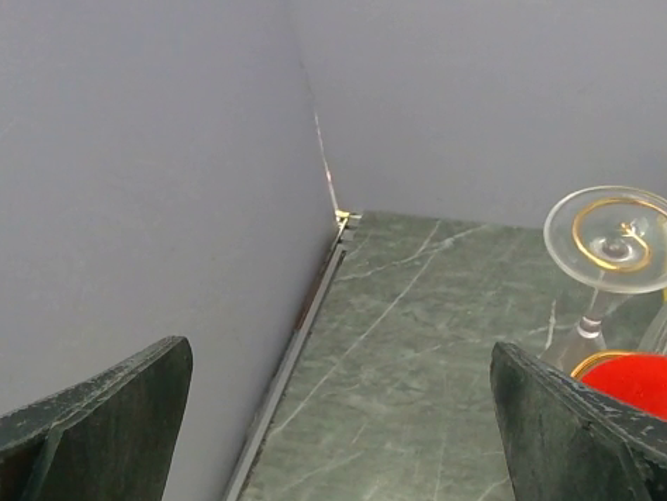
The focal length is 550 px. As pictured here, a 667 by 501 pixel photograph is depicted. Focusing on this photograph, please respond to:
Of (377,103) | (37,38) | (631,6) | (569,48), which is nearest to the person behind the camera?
(37,38)

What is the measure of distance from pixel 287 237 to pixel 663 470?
62.3 cm

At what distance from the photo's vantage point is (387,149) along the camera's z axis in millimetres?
730

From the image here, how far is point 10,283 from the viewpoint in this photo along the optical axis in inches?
12.70

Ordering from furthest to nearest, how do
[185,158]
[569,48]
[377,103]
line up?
1. [377,103]
2. [569,48]
3. [185,158]

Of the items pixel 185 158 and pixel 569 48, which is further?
pixel 569 48

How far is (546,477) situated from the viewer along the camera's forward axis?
106 millimetres

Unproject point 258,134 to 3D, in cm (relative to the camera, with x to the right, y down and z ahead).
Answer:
(-7.8, -12.0, 58.5)

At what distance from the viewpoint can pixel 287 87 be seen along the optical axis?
639 mm

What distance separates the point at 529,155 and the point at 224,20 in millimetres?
383

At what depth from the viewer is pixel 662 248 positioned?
10.18 inches

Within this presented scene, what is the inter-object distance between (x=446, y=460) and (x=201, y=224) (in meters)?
0.34

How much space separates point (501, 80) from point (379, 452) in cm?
42.2

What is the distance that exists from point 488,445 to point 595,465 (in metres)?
0.51

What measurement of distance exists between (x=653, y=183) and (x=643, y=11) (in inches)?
8.15

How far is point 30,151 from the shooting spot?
0.33 metres

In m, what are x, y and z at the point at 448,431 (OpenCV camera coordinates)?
(0.121, 0.190, 0.567)

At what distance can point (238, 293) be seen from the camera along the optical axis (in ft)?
1.90

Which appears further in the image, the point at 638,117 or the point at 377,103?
the point at 377,103

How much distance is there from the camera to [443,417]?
0.58 m

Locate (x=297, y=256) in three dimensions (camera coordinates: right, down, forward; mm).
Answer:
(-46, 9, 716)

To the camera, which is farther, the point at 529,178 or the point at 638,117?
the point at 529,178

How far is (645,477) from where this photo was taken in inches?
2.79
